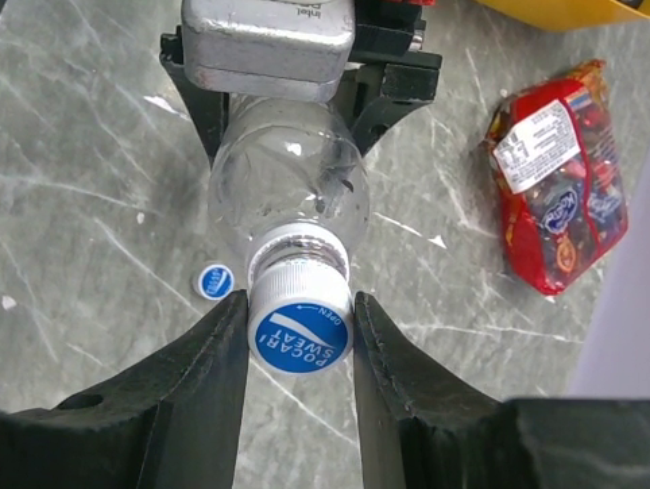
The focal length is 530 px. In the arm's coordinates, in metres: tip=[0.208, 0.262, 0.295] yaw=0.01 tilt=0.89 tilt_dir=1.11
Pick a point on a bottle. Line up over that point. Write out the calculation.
Bottle: at (289, 188)
Where the gripper would land: (299, 306)
Gap right in the picture: about 0.008 m
Gap up in the picture: about 0.032 m
Picture right, in the arm's axes = (cos(yaw), sin(yaw)) = (cos(0.01), sin(0.01)) = (1.000, 0.010)
Picture up, in the arm's axes = (-sin(yaw), cos(yaw)) = (-0.010, 1.000)
Move = gap right * picture right + gap up * picture up = 0.008 * (1.000, 0.010) + 0.032 * (-0.010, 1.000) = (0.008, 0.032) m
Goal = tip + move = (0.208, 0.262) + (0.008, 0.032) = (0.216, 0.294) m
Distance to move = sqrt(0.008^2 + 0.032^2) = 0.033 m
Lined up already (within 0.02 m)? 0.033 >= 0.02, so no
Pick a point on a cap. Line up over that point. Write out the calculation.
Cap: at (301, 307)
Where the gripper would land: (299, 306)
Gap right in the picture: about -0.008 m
Gap up in the picture: about 0.004 m
Picture right, in the arm's axes = (cos(yaw), sin(yaw)) = (cos(0.01), sin(0.01)) = (1.000, 0.010)
Picture up, in the arm's axes = (-sin(yaw), cos(yaw)) = (-0.010, 1.000)
Move = gap right * picture right + gap up * picture up = -0.008 * (1.000, 0.010) + 0.004 * (-0.010, 1.000) = (-0.008, 0.004) m
Goal = tip + move = (0.208, 0.262) + (-0.008, 0.004) = (0.200, 0.266) m
Distance to move = sqrt((-0.008)^2 + 0.004^2) = 0.009 m
Lined up already (within 0.02 m)? 0.009 < 0.02, so yes
